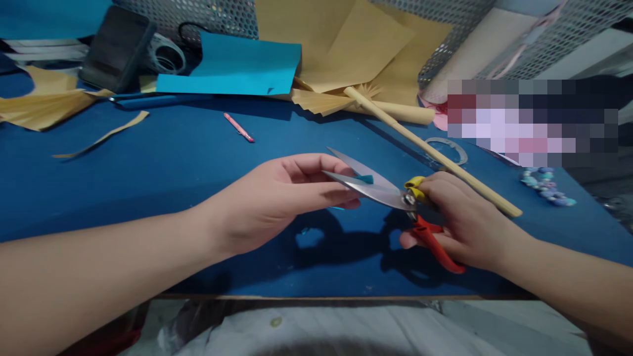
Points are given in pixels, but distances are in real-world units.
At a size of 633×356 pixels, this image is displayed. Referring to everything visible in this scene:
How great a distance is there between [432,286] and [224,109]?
440 millimetres

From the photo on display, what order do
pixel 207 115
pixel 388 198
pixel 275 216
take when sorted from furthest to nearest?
1. pixel 207 115
2. pixel 388 198
3. pixel 275 216

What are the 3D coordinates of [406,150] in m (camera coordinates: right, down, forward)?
(0.159, -0.071, 0.285)

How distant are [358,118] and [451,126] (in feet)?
0.63

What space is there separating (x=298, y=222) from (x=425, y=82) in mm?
584

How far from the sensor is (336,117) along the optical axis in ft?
1.00

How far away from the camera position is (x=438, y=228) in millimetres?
148

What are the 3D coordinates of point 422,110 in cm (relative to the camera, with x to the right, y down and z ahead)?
(21.0, -18.6, 31.7)

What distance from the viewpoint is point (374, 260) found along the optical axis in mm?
171

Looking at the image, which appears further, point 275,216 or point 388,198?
point 388,198

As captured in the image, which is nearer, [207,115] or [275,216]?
[275,216]

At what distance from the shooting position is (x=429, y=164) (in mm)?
272

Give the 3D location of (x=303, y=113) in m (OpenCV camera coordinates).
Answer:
(-0.031, -0.168, 0.299)

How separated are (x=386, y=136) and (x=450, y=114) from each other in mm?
153

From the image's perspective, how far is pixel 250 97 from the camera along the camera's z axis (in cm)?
29.9

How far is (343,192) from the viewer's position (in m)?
0.09

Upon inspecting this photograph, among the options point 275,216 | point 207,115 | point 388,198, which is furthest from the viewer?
point 207,115

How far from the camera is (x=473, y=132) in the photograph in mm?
302

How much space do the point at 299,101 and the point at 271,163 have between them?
0.24m

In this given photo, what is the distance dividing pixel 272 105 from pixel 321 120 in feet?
0.33

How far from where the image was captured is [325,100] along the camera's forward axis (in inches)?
11.15

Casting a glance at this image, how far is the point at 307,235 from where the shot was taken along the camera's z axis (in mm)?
175
